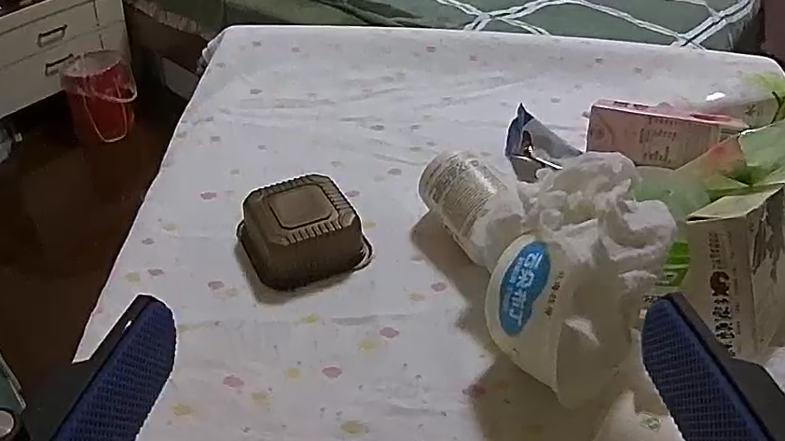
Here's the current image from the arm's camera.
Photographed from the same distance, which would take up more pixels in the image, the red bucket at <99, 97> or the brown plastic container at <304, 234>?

the red bucket

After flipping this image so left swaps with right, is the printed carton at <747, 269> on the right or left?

left

